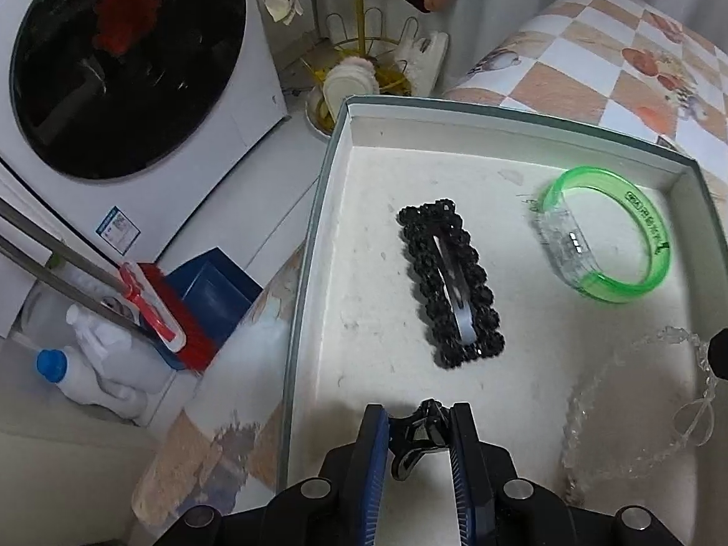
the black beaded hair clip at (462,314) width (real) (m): 0.030
